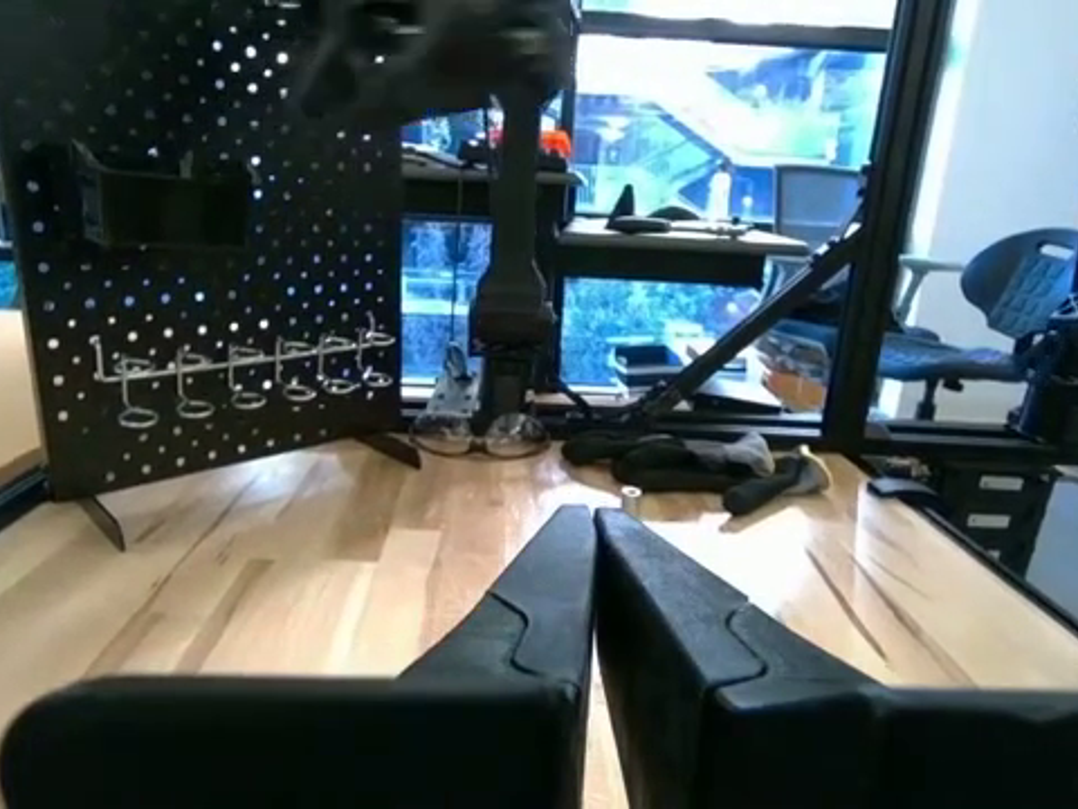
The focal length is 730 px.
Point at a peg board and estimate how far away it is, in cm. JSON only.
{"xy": [151, 79], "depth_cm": 48.6}
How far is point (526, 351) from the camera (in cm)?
75.5
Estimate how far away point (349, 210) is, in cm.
60.0
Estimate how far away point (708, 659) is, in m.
0.062
